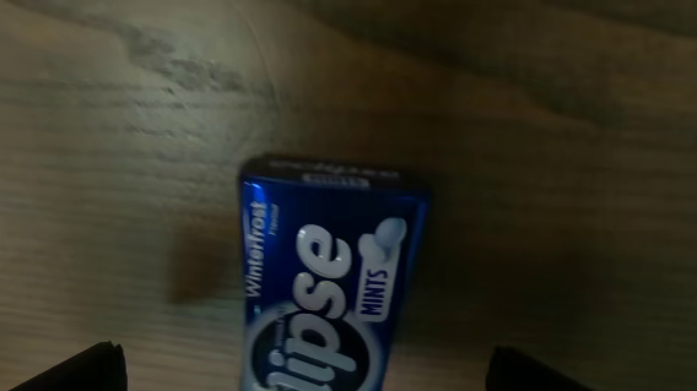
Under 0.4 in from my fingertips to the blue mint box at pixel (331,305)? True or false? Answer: false
